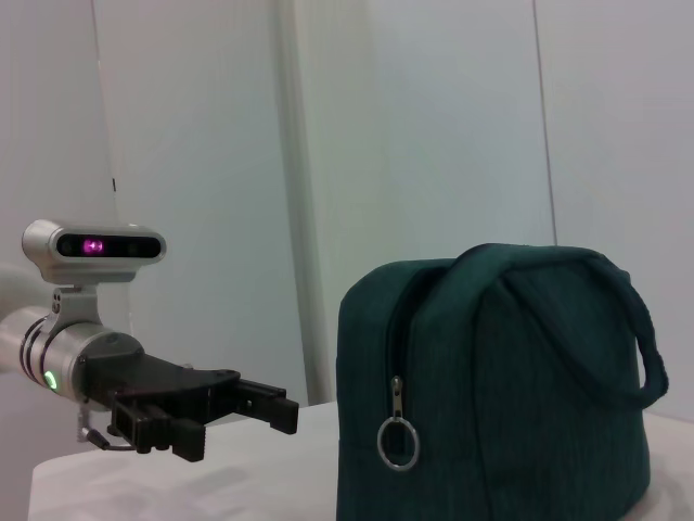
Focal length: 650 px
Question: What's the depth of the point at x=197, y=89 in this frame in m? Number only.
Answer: 1.41

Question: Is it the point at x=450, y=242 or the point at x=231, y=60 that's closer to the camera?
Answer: point at x=450, y=242

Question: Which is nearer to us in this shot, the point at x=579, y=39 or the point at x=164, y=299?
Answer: point at x=579, y=39

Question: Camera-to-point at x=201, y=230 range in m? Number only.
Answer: 1.42

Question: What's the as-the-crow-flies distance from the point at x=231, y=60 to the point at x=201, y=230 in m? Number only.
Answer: 0.37

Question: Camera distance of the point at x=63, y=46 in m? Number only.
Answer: 1.37

